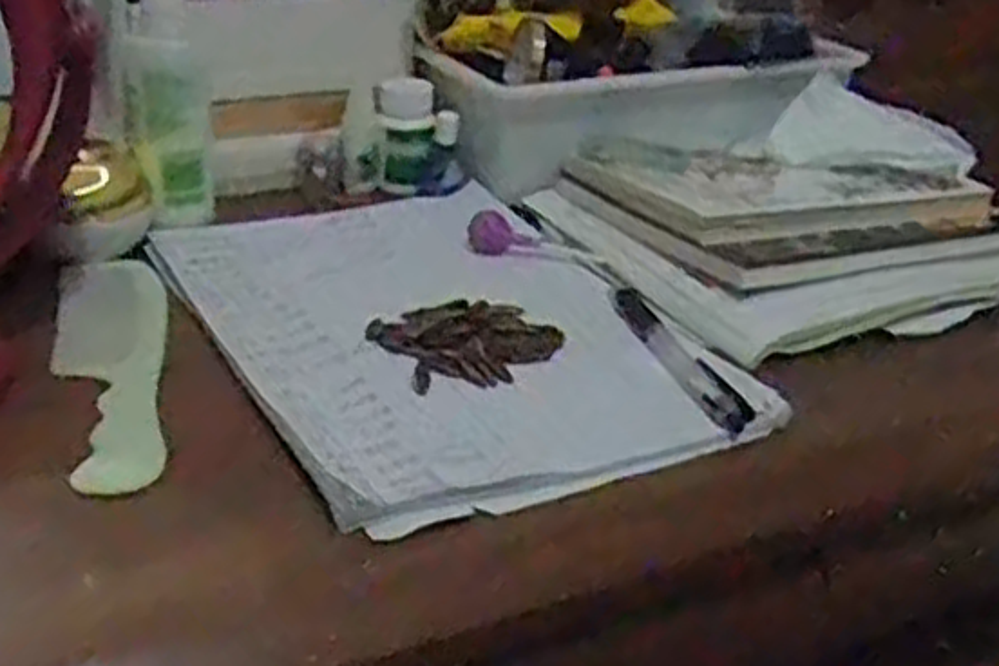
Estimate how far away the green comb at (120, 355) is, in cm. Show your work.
Endpoints: (109, 261), (109, 496)
True size: about 10.7 cm
Apparent size = 496 - 261 = 235 px
Focal length: about 1180 px
Depth = focal length * true size / apparent size = 1180 * 10.7 / 235 = 53.7 cm
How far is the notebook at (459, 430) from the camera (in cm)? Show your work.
Endpoints: (147, 245), (788, 418)
True size: about 32.9 cm
Apparent size = sqrt((788 - 147)^2 + (418 - 245)^2) = 664 px
Depth = focal length * true size / apparent size = 1180 * 32.9 / 664 = 58.5 cm
